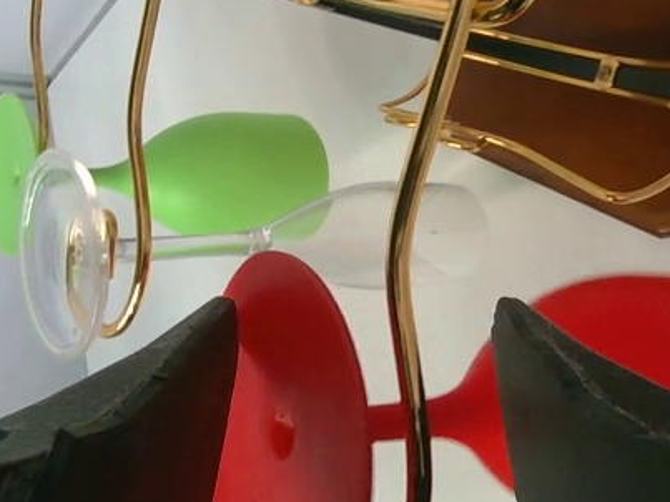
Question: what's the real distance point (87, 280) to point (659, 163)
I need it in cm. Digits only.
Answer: 28

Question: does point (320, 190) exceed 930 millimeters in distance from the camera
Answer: No.

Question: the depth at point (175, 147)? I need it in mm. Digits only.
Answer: 346

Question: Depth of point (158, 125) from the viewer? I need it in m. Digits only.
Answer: 0.74

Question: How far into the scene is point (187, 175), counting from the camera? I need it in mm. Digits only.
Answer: 342

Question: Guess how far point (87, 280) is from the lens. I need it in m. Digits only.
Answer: 0.21

